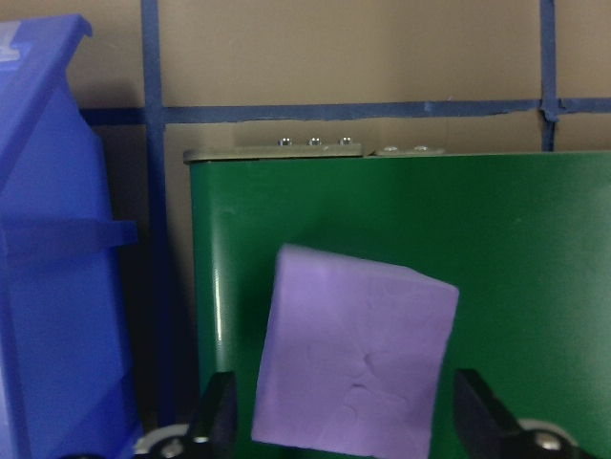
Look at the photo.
### Of the two, the surface at (213,39) and the surface at (489,256), which is closest to the camera?
The surface at (489,256)

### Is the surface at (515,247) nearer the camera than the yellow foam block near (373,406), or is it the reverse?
I don't see the yellow foam block anywhere in the frame.

### Distance, the purple block near (353,372) to the surface at (72,379)? Roughly is fine.
~11 centimetres

### Give the depth of the surface at (456,325) relative to the camera. Roughly is fine.
~20 centimetres

